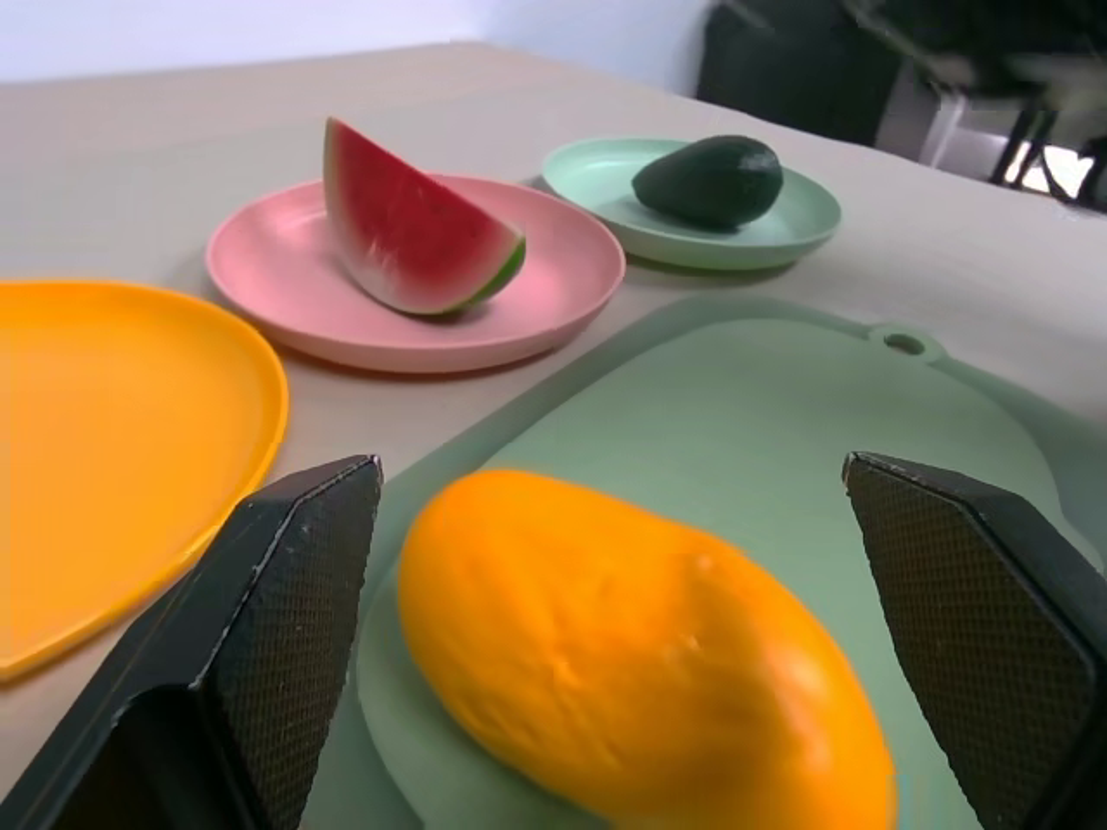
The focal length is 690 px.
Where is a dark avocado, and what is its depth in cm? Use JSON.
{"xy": [710, 177], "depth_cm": 38.5}
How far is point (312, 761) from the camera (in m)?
0.07
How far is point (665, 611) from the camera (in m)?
0.12
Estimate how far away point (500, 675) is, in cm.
11.6
